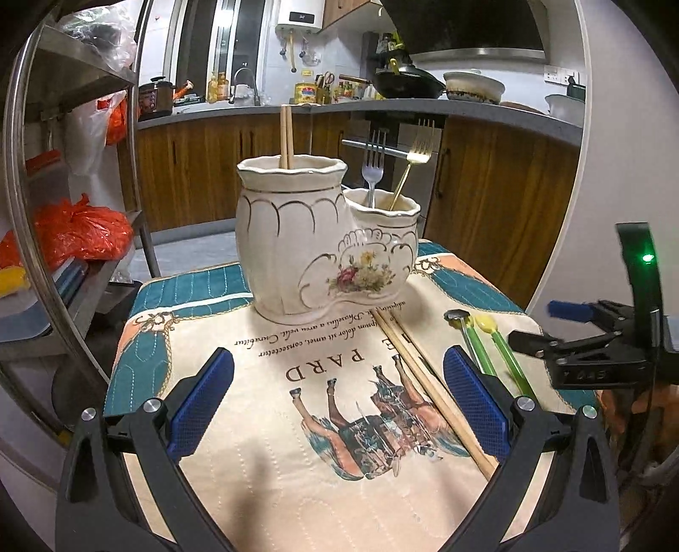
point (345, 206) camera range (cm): 20.0
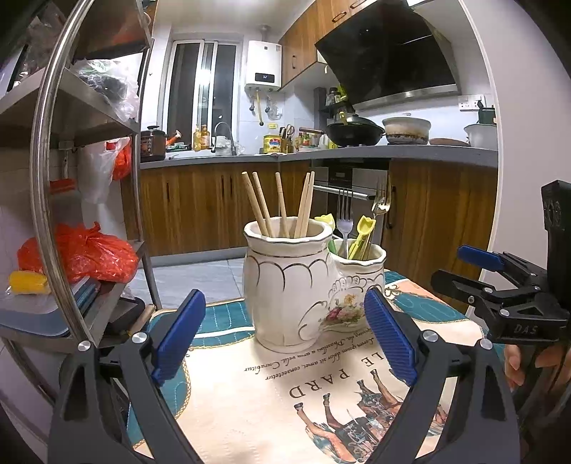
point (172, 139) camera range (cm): 180.4
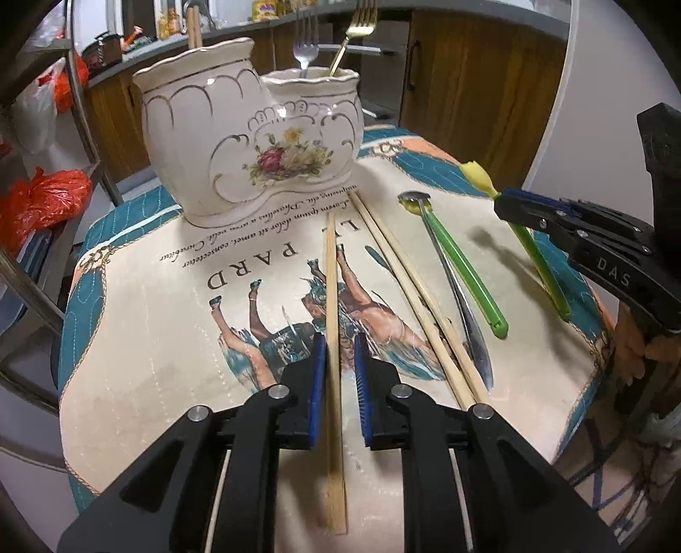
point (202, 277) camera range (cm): 15.6
